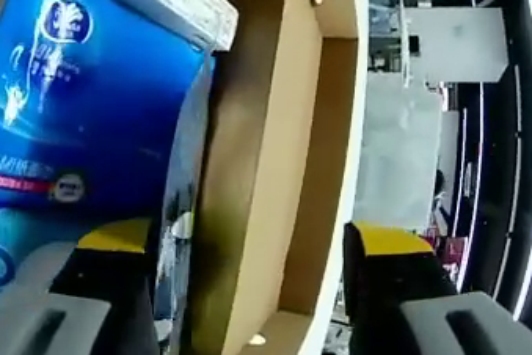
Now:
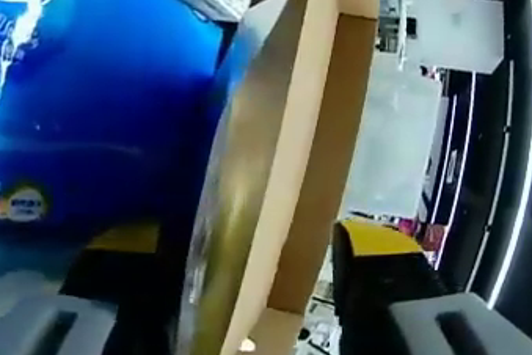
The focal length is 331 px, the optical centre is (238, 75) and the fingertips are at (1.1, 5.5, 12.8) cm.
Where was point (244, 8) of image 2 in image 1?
[229, 39]
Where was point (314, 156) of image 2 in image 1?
[310, 169]
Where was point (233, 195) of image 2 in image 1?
[227, 204]
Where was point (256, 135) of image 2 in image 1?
[244, 150]
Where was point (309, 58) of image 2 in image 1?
[290, 80]
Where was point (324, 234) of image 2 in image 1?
[326, 239]
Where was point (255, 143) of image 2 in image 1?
[243, 157]
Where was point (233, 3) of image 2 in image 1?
[220, 36]
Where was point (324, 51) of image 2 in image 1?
[307, 72]
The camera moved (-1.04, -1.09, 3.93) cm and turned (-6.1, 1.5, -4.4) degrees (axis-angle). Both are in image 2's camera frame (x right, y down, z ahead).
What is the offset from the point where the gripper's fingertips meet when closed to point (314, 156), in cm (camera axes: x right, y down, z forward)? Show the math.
In image 1: (310, 169)
Lens distortion: too large to triangulate
Depth by eye: about 28.4 cm
Right of the camera: about 6.7 cm
Down from the camera: about 7.2 cm
Offset = (right, down, depth) - fingertips = (6.7, 7.2, 28.4) - (1.1, 5.5, 12.8) = (5.6, 1.7, 15.6) cm
If I closed now, would that point be between the fingertips? no
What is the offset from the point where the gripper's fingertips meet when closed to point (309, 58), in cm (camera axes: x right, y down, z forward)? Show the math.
In image 1: (290, 80)
Lens distortion: small
With the camera's turn undone = (290, 80) rotated by (6.1, -1.5, 4.4) degrees = (282, 48)
Shift in x = 282 - 309 = -27 px
Pixels from centre = 282 - 238 = 44 px
Depth = (focal length * move right - pixels from centre * move ahead) / shift = (331 * (-1.04) - 44 * 3.93) / (-27) = (-344.24 - 172.92) / (-27) = -517.16 / (-27) = 19.2 cm
Right of the camera = (x - centre x) * depth / focal length = (309 - 238) * 19.2 / 331 = 4.1 cm
Down from the camera = (y - centre y) * depth / focal length = (58 - 75) * 19.2 / 331 = -1.0 cm
Offset = (right, down, depth) - fingertips = (4.1, -1.0, 19.2) - (1.1, 5.5, 12.8) = (3.0, -6.5, 6.4) cm
If I closed now, would that point be between the fingertips? no
